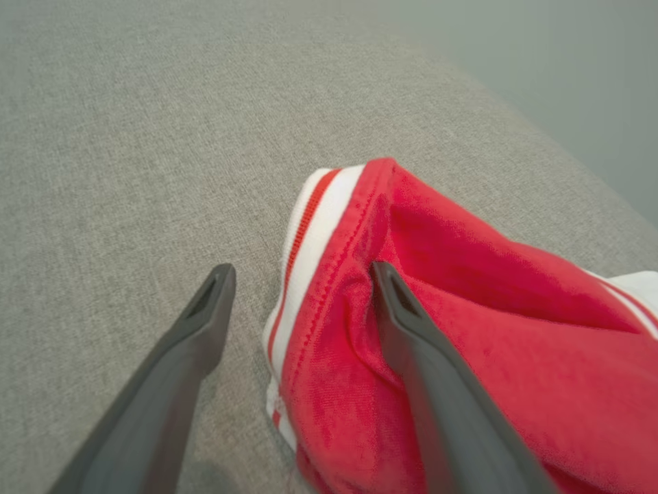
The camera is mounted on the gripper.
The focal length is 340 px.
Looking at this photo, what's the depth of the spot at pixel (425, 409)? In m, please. 0.071 m.
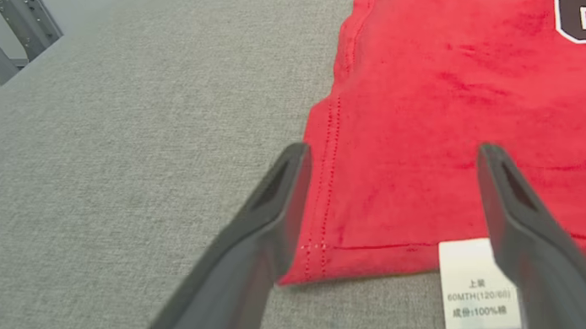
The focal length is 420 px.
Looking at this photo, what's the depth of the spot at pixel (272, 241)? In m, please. 0.084 m.
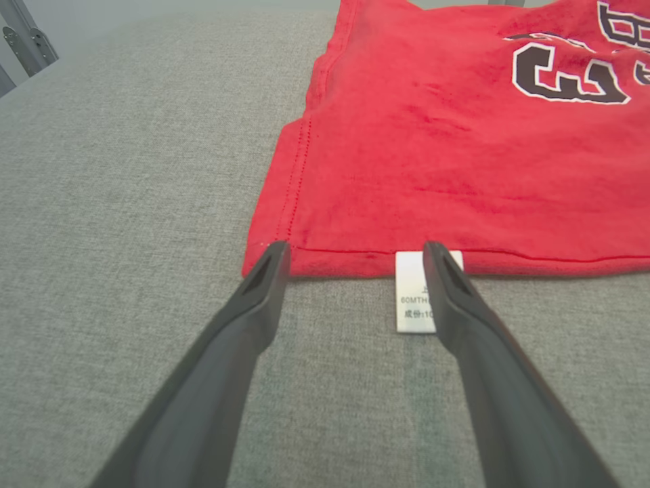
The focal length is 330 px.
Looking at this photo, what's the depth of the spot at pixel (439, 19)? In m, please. 0.261 m.
